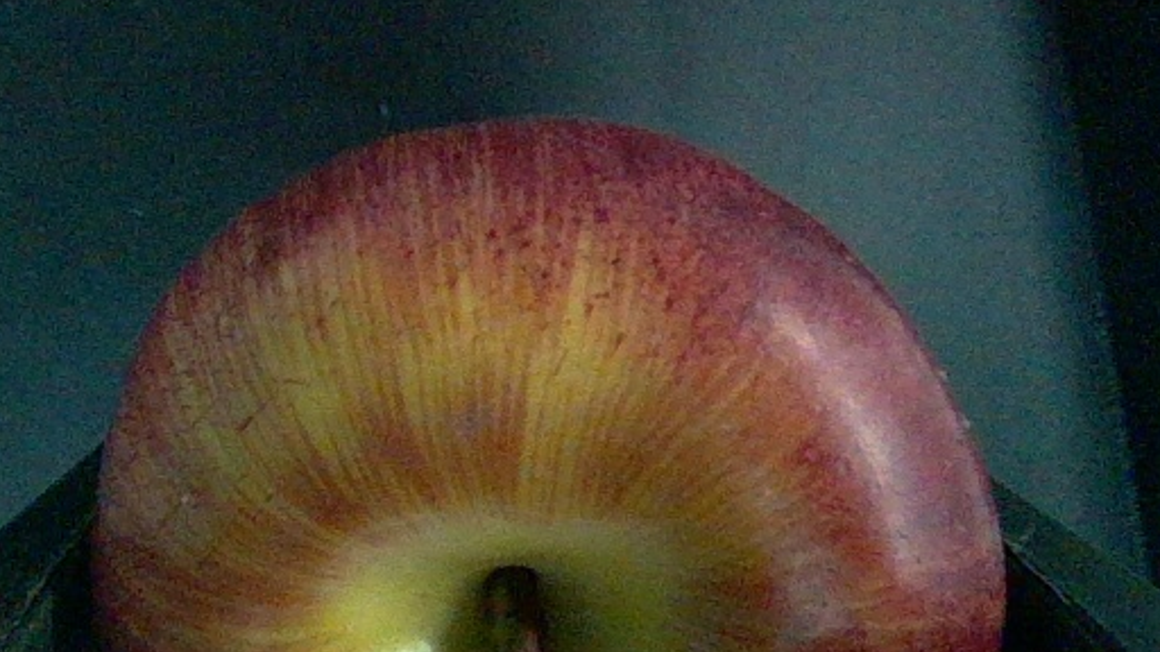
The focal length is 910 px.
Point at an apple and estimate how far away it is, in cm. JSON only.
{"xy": [549, 460], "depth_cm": 6.1}
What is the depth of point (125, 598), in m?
0.069
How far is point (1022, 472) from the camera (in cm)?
24.3
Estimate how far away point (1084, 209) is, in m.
0.251
